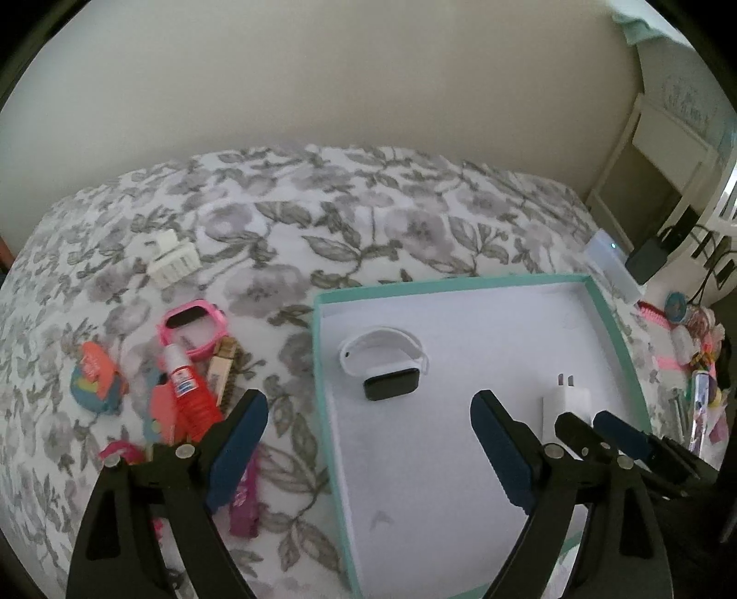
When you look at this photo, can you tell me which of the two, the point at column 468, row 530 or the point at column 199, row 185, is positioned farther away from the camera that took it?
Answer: point at column 199, row 185
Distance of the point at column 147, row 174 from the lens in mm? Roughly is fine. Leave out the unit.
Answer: 350
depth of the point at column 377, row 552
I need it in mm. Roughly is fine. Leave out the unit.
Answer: 137
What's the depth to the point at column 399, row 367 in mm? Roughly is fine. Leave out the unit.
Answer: 171
